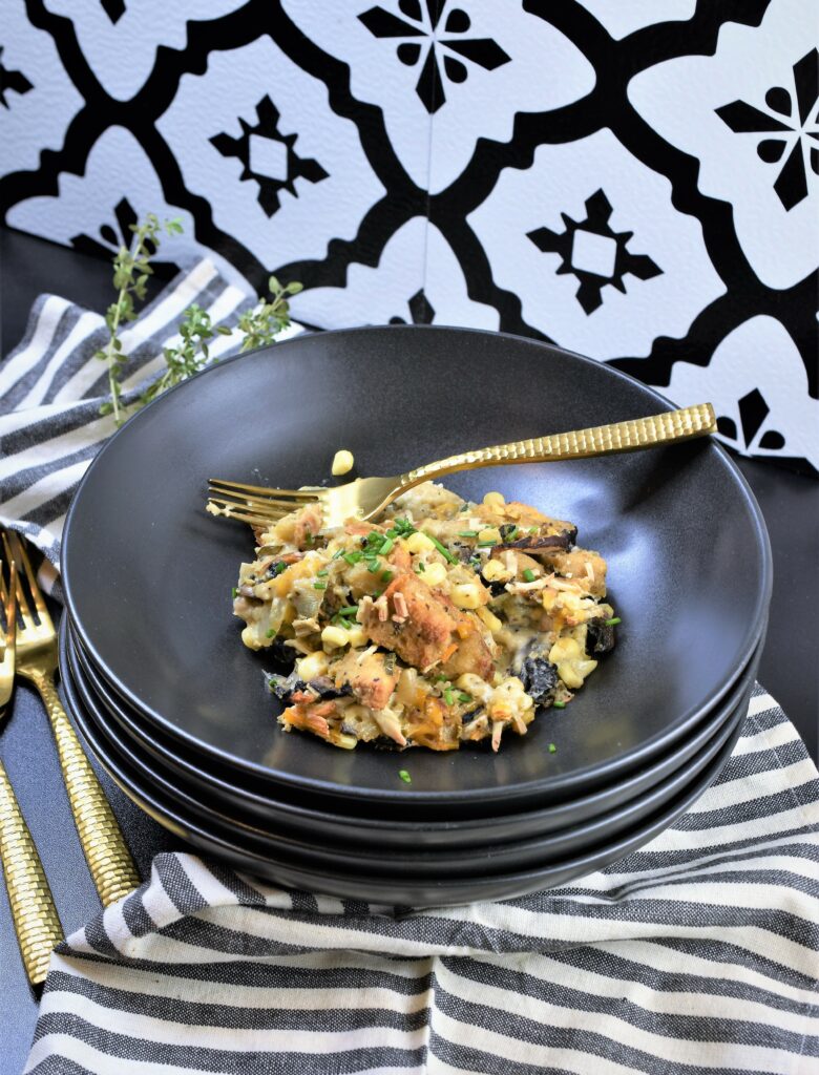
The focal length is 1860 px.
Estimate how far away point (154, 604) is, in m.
0.630
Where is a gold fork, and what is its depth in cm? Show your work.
Position in the image: (520, 450)
Edges: (211, 510), (714, 416)
Size in pixels = √((714 - 211)² + (510 - 416)²) = 512 px
Physical size ≈ 18.4 cm
Distance = focal length × physical size / size in pixels = 1860 × 18.4 / 512 = 66.8 cm
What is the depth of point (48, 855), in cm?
61.1
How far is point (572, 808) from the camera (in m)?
0.544
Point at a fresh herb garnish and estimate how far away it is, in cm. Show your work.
Position in the image: (127, 295)
Edges: (101, 413), (150, 213)
Size in pixels = √((150 - 101)² + (413 - 213)²) = 206 px
Physical size ≈ 8.9 cm
Distance = focal length × physical size / size in pixels = 1860 × 8.9 / 206 = 80.4 cm
